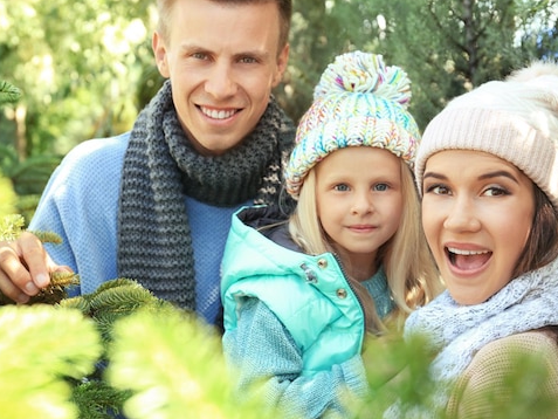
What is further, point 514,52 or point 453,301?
point 514,52

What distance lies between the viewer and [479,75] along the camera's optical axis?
3.42 m

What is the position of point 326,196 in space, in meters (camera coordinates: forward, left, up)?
(2.59, -0.15, 0.04)

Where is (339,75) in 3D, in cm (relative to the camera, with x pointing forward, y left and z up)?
(275, -20, 44)

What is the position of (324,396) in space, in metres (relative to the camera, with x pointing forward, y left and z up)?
(2.26, -0.12, -0.50)

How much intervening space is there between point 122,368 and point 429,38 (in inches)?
124

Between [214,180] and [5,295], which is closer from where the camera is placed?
[5,295]

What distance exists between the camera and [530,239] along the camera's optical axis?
1966 mm

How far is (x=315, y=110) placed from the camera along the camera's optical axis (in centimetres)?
271

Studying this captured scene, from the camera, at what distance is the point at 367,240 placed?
2592mm

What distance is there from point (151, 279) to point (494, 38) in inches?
62.0

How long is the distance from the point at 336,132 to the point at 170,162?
0.65m

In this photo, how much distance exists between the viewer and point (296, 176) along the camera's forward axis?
269 centimetres

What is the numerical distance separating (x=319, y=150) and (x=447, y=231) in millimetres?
672

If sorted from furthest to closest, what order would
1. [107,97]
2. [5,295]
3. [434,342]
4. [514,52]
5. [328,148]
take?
[107,97]
[514,52]
[328,148]
[5,295]
[434,342]

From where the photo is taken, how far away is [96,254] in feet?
9.25

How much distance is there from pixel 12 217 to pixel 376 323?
3.89 feet

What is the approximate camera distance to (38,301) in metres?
1.74

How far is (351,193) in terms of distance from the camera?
101 inches

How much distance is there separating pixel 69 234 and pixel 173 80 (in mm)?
630

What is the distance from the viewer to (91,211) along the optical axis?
9.39ft

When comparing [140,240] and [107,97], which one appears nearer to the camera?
[140,240]

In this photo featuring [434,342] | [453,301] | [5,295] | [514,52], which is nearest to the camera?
[434,342]
